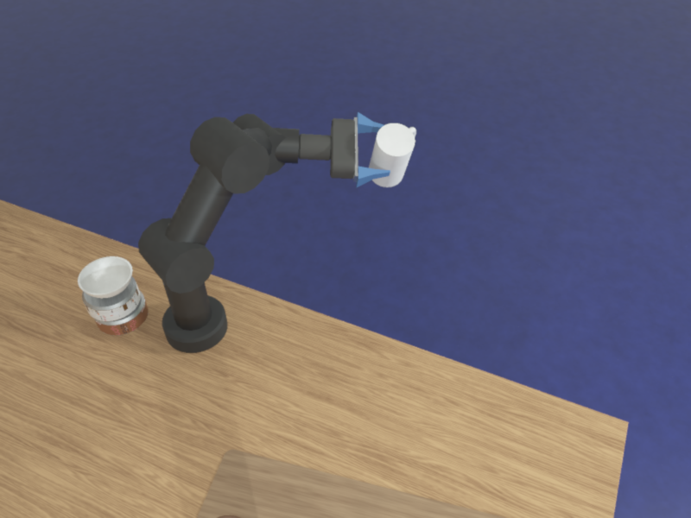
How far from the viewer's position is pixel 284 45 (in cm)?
352.1

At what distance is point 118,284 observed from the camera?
1.00 metres

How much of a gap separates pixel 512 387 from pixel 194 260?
510 mm

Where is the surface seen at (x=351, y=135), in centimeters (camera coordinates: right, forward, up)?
(1.1, 107.5, 21.3)

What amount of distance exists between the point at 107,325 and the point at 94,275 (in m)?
0.08

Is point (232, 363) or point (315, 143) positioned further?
point (315, 143)

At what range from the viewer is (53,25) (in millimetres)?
3722

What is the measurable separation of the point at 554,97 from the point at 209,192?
2.66m

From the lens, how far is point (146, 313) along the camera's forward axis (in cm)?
103.9

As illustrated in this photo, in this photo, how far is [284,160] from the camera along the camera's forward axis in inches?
42.18

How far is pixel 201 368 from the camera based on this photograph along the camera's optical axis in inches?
38.37

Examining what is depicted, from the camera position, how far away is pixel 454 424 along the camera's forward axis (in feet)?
2.96

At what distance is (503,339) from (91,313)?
4.643 feet

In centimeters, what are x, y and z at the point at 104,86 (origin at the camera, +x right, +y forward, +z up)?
(-124.1, 321.1, 88.9)

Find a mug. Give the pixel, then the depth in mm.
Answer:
(392,152), 1036 mm

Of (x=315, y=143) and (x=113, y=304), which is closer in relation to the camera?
(x=113, y=304)

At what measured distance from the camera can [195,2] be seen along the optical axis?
12.939ft

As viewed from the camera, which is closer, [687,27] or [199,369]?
[199,369]
